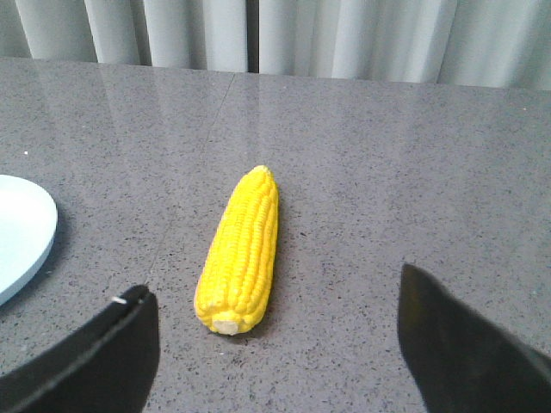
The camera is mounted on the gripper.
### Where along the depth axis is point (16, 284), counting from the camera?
In camera coordinates, point (16, 284) has a depth of 31.5 centimetres.

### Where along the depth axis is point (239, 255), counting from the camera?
In camera coordinates, point (239, 255) has a depth of 30.1 centimetres.

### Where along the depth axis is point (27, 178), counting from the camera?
In camera coordinates, point (27, 178) has a depth of 44.0 centimetres.

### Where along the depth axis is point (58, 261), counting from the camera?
In camera coordinates, point (58, 261) has a depth of 35.2 centimetres.

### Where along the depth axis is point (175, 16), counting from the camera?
In camera coordinates, point (175, 16) has a depth of 64.8 centimetres.

